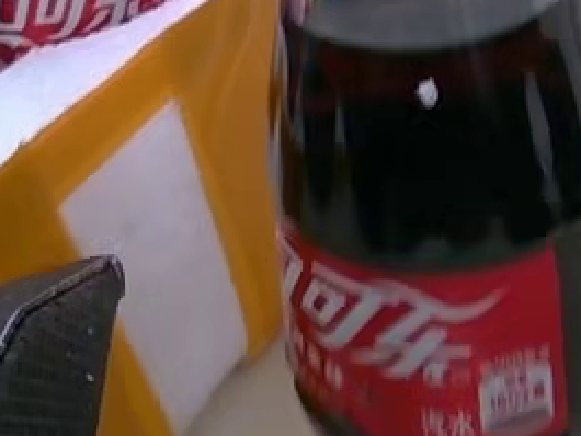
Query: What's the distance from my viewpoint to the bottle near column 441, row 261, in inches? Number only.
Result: 4.1
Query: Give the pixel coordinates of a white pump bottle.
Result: not in the image
